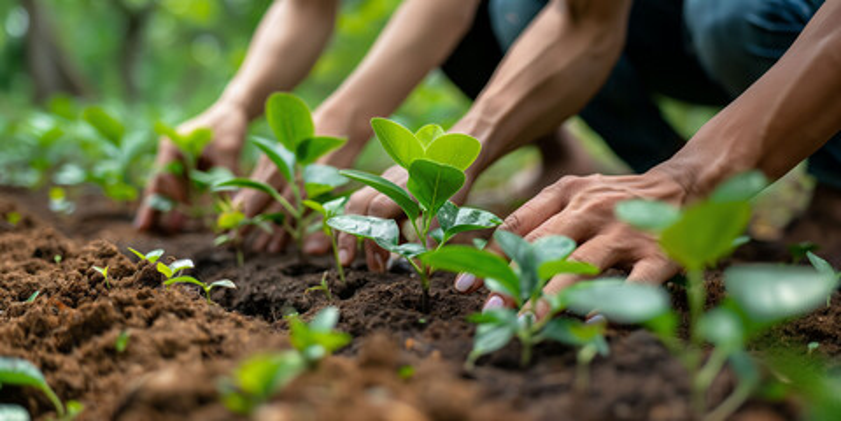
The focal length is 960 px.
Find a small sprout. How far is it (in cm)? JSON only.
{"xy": [419, 193], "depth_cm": 82.7}
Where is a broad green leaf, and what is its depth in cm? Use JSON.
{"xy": [619, 300], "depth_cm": 57.8}
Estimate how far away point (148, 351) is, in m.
0.74
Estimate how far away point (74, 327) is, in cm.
77.8
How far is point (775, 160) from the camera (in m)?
0.87
